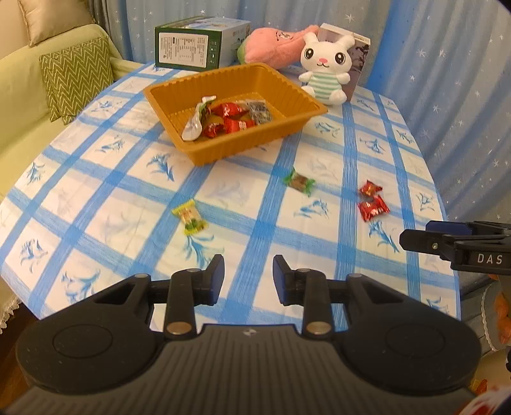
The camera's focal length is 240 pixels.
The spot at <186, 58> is four centimetres above the table.
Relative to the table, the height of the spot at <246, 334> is nineteen centimetres.
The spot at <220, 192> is zero centimetres above the table.
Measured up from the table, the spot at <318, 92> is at three centimetres.
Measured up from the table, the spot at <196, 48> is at seven centimetres.
